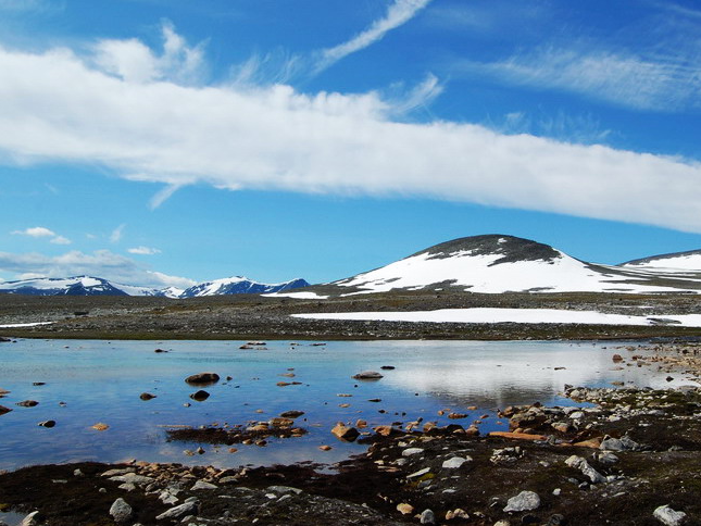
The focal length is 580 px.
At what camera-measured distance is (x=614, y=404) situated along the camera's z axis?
23977mm

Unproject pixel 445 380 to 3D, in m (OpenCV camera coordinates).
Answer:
(5.46, 6.82, 33.13)

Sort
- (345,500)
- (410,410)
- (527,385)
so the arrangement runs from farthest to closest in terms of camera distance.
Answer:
(527,385)
(410,410)
(345,500)

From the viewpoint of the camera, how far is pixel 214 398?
91.0 feet

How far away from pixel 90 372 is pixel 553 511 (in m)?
32.4

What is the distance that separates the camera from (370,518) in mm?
12013

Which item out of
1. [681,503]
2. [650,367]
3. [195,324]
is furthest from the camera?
[195,324]

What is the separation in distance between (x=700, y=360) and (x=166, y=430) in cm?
3708

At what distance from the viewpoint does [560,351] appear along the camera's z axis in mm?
51158

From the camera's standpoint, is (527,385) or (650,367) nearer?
(527,385)

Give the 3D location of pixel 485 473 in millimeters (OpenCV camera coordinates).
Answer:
(3406, 5322, 14488)

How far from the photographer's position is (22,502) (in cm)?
1338

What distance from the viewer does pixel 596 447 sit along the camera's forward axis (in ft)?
54.6

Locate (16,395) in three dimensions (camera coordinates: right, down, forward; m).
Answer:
(-16.18, 6.43, 28.34)

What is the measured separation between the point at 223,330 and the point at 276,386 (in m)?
44.0

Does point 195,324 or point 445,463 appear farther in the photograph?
point 195,324

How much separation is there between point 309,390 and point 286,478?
48.7 feet

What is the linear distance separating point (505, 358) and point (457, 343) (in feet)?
45.2

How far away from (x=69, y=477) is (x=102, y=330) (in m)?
62.7

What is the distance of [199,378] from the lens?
3278 cm

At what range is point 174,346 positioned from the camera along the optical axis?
57.5 metres

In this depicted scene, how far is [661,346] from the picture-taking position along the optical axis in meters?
54.0

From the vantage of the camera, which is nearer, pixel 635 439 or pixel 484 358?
pixel 635 439
